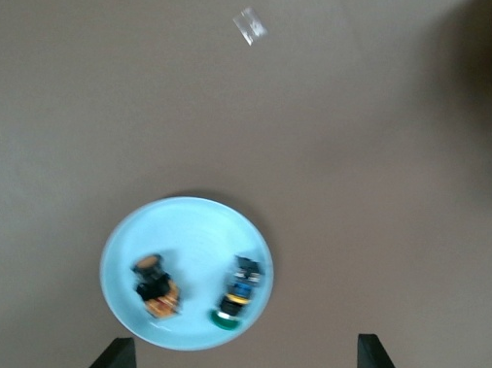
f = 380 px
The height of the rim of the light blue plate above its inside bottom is 0.02 m.
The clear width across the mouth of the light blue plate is 0.18 m.
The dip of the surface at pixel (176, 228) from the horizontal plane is 2°.
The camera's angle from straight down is 12°.
